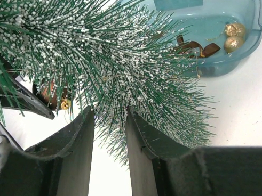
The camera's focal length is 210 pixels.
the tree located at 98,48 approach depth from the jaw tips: 10 mm
